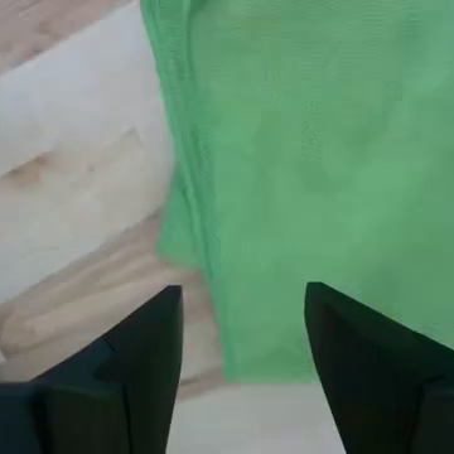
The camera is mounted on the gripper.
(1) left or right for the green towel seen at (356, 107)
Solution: right
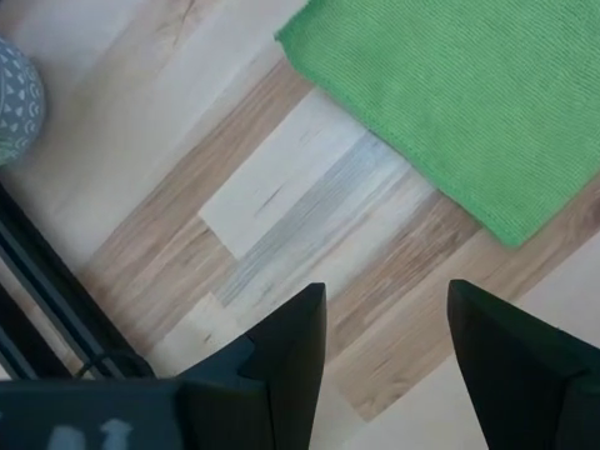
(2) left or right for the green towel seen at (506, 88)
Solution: right
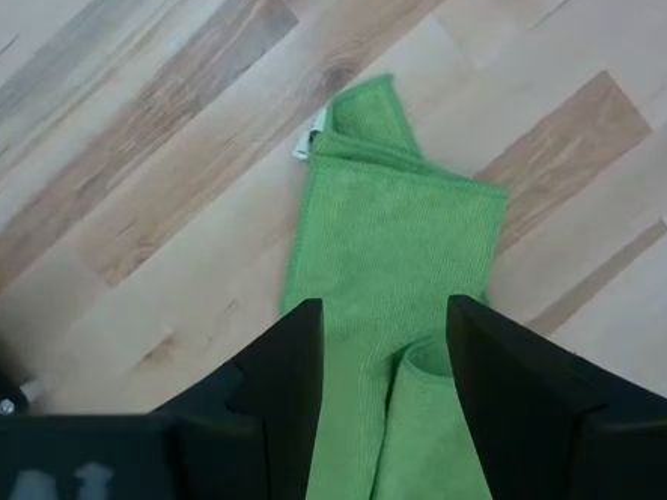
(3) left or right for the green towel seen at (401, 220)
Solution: right
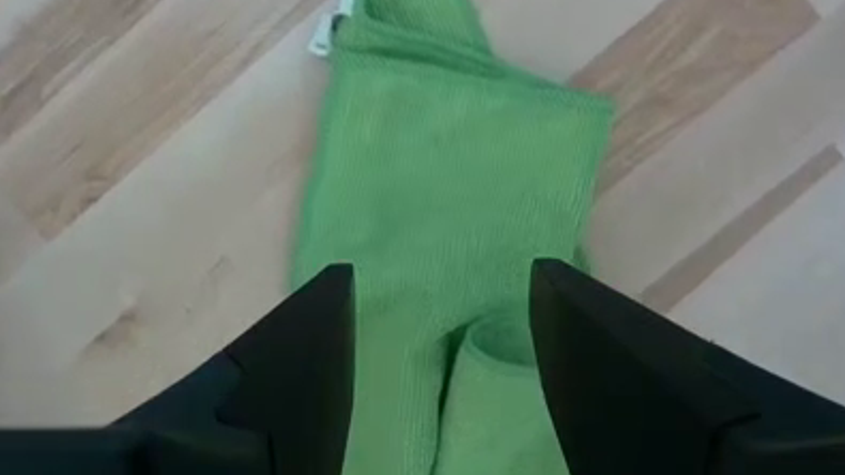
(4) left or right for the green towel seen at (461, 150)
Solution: right
